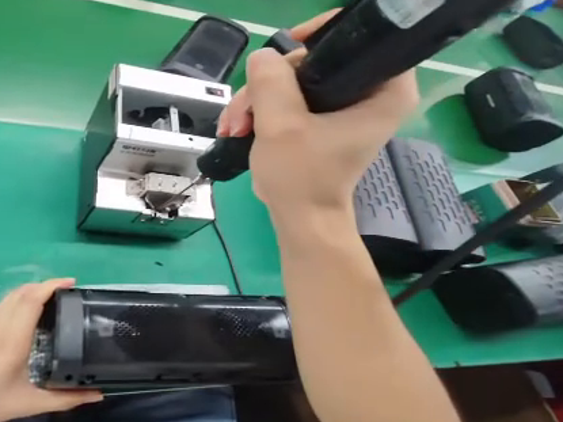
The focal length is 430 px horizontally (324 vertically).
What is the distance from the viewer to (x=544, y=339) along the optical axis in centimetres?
78.2

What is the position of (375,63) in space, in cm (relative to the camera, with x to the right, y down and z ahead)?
(3.5, -8.2, 20.5)

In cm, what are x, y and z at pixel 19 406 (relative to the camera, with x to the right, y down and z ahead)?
(-18.2, 18.9, 26.4)

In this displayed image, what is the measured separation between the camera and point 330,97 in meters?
0.222

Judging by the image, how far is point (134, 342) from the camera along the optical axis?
0.304 metres

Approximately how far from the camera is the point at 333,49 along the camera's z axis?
0.659ft

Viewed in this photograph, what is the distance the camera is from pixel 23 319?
0.906 feet

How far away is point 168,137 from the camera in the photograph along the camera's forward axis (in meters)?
0.362

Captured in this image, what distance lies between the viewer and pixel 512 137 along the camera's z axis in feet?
3.399

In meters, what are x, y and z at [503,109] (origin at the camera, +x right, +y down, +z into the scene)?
(0.399, -0.263, 1.043)

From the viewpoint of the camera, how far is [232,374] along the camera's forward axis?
352mm

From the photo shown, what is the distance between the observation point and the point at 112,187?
0.385 metres
